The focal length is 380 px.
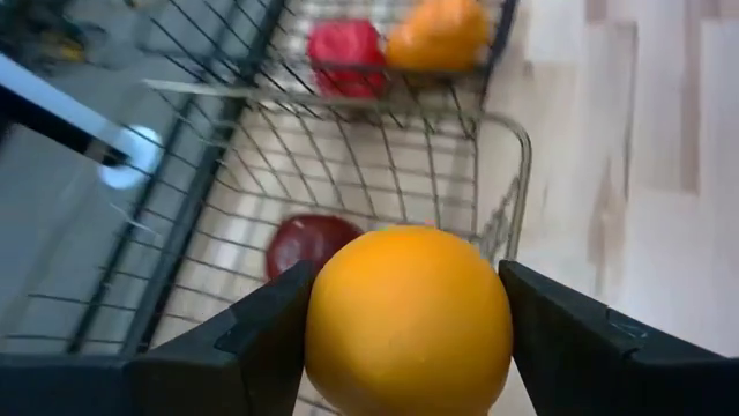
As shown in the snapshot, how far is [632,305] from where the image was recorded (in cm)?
25.0

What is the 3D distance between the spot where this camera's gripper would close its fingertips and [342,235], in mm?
153

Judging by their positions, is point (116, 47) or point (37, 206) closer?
point (37, 206)

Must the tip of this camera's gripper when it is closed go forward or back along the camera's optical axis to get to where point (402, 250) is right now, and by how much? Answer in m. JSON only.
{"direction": "back", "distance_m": 0.023}

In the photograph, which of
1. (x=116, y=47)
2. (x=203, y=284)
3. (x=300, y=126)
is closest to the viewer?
(x=203, y=284)

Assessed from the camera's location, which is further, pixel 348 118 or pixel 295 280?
pixel 348 118

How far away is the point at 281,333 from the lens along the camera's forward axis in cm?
7.7

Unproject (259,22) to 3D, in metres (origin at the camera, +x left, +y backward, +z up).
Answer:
(0.127, -0.414, 0.210)

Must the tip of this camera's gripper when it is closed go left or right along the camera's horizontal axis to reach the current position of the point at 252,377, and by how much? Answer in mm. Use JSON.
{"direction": "left", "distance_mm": 31}

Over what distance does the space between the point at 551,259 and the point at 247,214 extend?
266mm

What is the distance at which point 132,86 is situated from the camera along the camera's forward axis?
1738 mm

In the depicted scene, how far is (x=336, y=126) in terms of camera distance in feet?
1.194

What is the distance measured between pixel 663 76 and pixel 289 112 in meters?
0.331

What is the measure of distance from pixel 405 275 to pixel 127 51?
7.573 feet

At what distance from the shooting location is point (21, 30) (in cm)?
218.0

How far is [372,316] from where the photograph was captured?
0.255ft

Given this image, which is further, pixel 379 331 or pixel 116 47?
pixel 116 47

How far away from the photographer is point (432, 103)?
343 millimetres

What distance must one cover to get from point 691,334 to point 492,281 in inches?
9.34

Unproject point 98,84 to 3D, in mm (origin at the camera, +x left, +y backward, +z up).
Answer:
(1349, -1820, 621)

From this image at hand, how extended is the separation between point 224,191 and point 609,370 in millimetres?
369

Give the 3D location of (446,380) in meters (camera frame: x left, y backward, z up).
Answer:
(-0.015, -0.075, -0.034)

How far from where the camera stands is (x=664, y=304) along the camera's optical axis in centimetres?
24.5

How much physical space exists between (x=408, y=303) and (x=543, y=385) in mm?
36

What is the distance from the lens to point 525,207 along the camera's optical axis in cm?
29.0

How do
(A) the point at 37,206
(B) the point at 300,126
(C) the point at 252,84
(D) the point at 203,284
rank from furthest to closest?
(A) the point at 37,206
(C) the point at 252,84
(B) the point at 300,126
(D) the point at 203,284

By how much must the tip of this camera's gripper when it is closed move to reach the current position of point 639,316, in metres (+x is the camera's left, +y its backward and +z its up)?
(-0.167, -0.137, -0.051)
